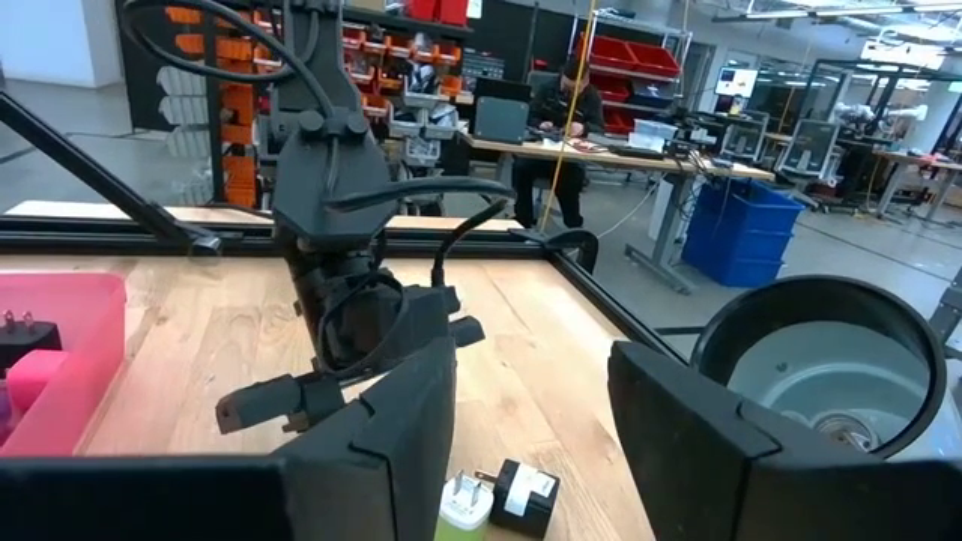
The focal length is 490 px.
How far in the gripper's pointing direction does the green-and-white plug adapter lie beyond the fingertips? [inches] A rough figure will do. Return JSON. Answer: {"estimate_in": 5}
How far in the gripper's pointing direction does the white label @ (519, 493) lie beyond the fingertips? [inches] A rough figure will do. Return JSON. Answer: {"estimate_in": 5}
I need to center on the green-and-white plug adapter. Shift left or right? Return JSON. Answer: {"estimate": "left"}
In the image, to point at the green-and-white plug adapter, up or down for the end effector? Return JSON. Answer: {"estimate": "down"}
